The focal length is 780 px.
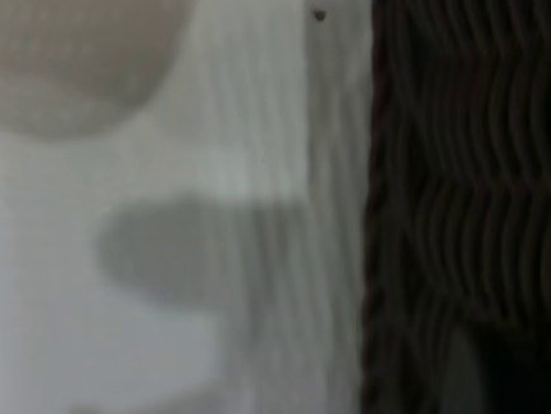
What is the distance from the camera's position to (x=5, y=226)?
245mm

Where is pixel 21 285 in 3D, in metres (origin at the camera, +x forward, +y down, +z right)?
(0.244, 0.025, -0.080)

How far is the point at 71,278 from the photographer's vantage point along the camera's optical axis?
24.5cm

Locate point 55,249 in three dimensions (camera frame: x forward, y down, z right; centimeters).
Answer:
(24.5, 1.3, -6.9)

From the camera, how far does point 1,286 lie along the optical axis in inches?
9.59

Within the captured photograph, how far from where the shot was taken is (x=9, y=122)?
9.69 inches

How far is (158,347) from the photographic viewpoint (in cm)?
24.4

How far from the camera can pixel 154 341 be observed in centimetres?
24.4

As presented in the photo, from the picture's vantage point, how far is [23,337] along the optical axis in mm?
243

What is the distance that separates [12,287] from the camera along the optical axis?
0.244 meters

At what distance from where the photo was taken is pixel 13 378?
24.2cm

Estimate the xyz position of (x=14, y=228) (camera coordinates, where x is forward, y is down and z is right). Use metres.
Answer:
(0.245, 0.007, -0.082)
